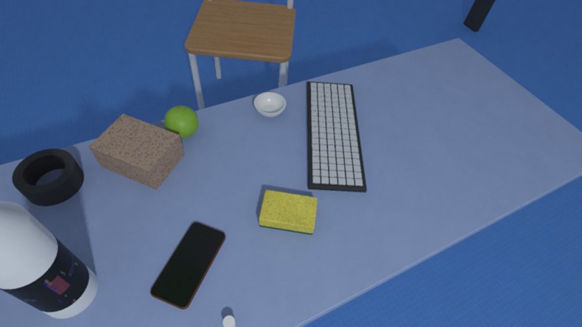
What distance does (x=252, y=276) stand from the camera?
0.644m

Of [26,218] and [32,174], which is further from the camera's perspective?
[32,174]

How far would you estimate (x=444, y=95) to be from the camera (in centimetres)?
100.2

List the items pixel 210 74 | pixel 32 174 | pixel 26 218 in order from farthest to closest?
1. pixel 210 74
2. pixel 32 174
3. pixel 26 218

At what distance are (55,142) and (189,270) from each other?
1.391 m

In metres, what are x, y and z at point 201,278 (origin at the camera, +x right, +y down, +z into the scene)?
(-0.163, 0.209, 0.627)

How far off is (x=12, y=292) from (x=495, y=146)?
1.023 metres

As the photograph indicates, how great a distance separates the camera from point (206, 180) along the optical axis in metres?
0.766

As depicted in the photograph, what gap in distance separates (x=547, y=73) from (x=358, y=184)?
221.6 centimetres

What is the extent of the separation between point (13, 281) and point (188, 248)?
10.63 inches

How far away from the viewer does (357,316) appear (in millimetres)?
1251

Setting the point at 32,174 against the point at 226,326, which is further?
the point at 32,174

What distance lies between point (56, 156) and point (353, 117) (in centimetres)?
68.3

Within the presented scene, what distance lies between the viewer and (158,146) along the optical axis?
725 millimetres

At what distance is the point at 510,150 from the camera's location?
2.910 feet

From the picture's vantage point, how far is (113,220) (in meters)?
0.692

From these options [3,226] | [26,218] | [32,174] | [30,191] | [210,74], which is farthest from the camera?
[210,74]

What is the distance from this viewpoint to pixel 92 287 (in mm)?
593

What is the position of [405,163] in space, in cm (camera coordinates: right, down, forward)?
(27.8, -0.1, 83.7)

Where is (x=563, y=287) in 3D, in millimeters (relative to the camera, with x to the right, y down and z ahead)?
(1082, 491, 1374)

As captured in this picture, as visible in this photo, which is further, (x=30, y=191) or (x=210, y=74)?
(x=210, y=74)

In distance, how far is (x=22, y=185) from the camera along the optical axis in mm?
671

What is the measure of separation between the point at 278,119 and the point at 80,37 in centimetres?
189.3
